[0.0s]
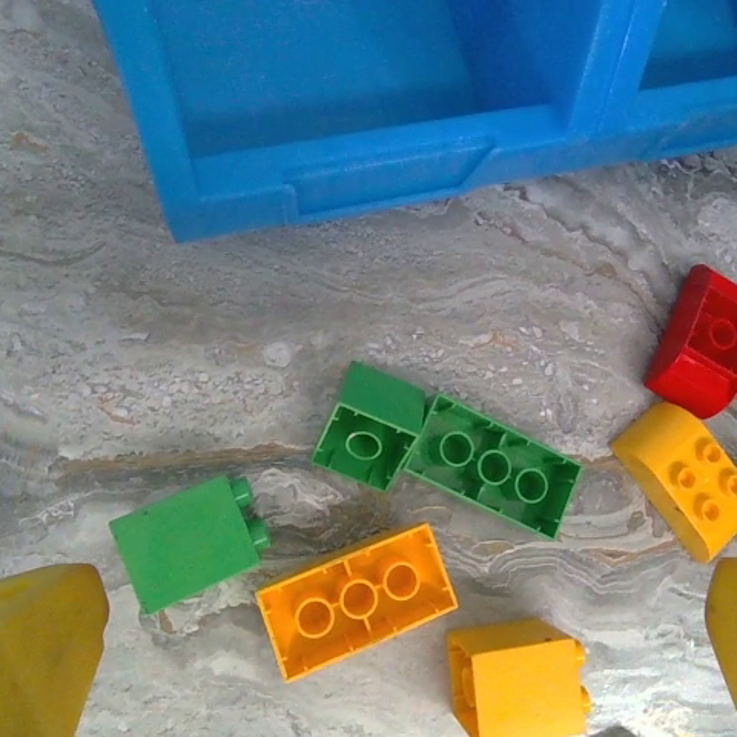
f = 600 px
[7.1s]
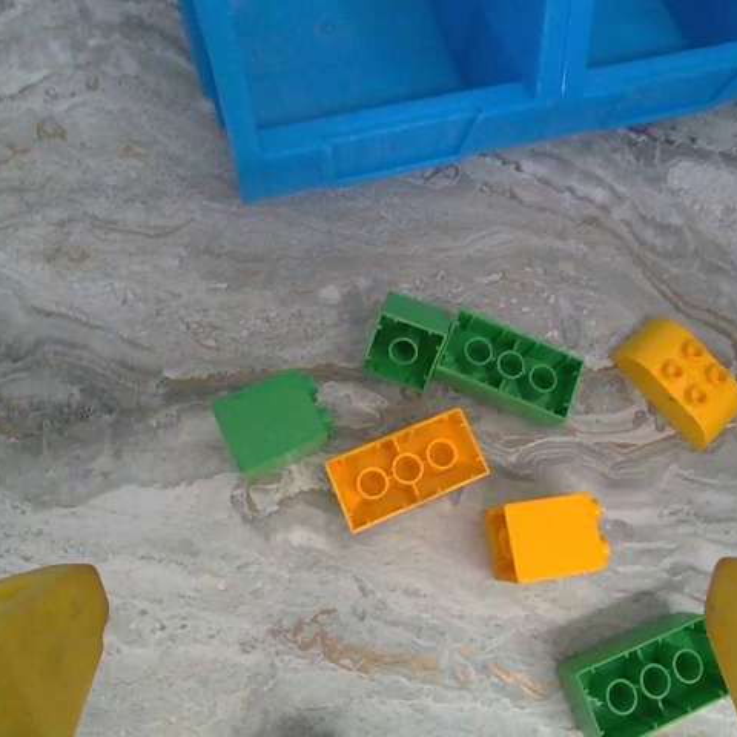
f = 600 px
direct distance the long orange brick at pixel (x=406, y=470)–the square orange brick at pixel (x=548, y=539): 2.6 inches
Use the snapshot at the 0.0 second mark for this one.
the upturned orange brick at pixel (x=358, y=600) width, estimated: 1.3 inches
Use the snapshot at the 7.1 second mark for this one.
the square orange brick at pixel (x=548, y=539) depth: 9.6 inches
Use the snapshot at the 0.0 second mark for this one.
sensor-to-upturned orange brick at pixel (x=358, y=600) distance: 8.3 inches
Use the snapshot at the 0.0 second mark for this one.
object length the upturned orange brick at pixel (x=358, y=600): 2.5 inches
